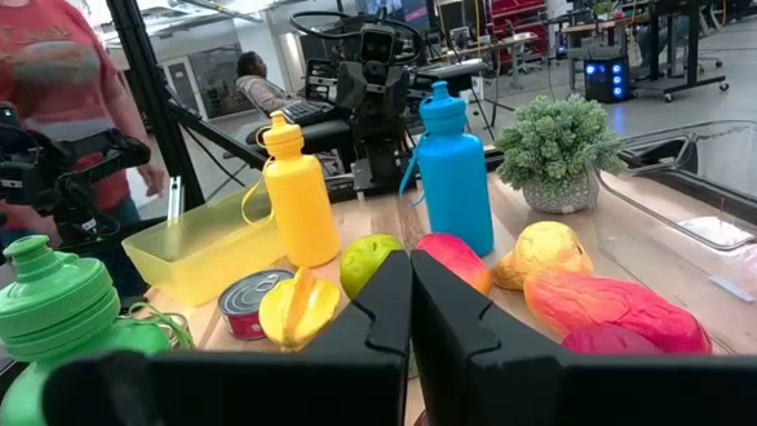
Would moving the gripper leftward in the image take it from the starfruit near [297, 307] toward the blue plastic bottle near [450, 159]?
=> no
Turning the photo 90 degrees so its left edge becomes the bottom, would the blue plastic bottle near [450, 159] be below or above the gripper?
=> above
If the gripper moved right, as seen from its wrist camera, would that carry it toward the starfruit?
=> no
